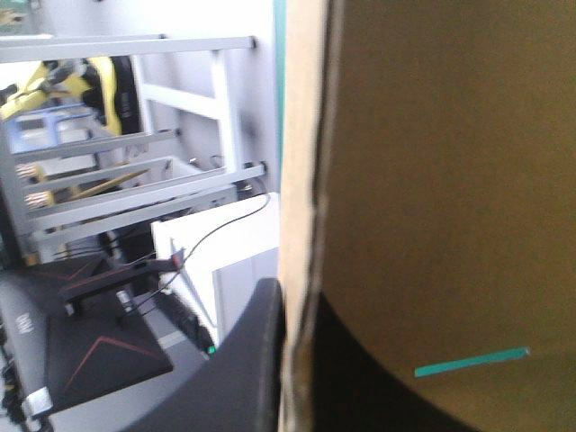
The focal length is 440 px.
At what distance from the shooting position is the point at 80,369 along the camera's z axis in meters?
1.201

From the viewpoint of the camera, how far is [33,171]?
3.183m

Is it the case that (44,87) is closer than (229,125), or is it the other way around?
(229,125)

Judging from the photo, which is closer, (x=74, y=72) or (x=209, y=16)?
(x=209, y=16)

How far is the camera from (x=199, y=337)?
5.037 feet

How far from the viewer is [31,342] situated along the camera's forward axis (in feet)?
4.104

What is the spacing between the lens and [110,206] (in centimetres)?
170.0

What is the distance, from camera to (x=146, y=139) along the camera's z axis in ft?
9.747

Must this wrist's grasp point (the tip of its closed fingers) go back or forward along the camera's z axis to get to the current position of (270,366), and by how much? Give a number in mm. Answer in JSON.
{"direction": "back", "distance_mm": 43}

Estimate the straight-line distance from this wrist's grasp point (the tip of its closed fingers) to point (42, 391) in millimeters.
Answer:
1270

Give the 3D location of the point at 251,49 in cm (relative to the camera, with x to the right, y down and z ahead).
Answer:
(-14.2, -62.0, 190.6)

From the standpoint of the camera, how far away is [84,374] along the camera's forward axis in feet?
3.904

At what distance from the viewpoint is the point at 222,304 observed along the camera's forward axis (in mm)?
1389

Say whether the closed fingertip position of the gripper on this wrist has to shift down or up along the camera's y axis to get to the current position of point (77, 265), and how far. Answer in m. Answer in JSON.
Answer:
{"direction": "down", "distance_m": 0.220}

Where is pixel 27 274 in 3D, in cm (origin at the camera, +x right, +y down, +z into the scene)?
(-85.2, 26.6, 149.1)

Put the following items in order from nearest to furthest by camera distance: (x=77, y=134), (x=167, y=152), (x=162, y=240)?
1. (x=162, y=240)
2. (x=167, y=152)
3. (x=77, y=134)

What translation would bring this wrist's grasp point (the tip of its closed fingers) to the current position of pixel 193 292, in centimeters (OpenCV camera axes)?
(-30.3, 29.7, 135.9)

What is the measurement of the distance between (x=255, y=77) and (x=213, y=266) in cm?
92.6

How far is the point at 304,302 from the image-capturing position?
0.327ft

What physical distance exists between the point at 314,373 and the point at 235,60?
6.769ft

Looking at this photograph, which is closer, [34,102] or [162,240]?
[162,240]

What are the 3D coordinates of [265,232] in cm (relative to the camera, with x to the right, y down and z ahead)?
(-6.8, 13.9, 159.9)

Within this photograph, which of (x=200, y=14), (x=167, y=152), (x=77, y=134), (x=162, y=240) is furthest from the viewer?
(x=77, y=134)

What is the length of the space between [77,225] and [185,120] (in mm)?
1063

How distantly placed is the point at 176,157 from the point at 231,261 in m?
1.509

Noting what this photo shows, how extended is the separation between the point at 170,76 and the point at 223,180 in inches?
40.86

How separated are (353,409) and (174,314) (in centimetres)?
173.1
